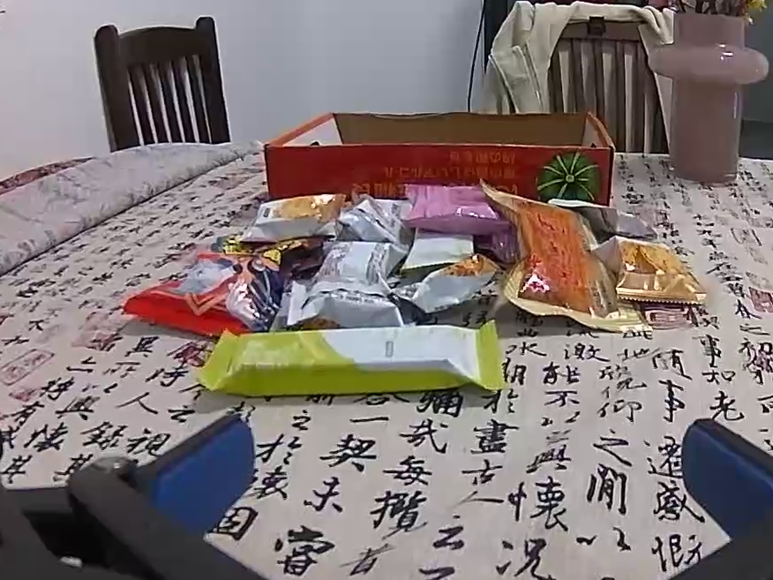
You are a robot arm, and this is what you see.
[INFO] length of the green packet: 0.157 m.
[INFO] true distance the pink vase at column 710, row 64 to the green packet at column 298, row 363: 0.586 m.
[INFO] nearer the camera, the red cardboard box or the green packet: The green packet.
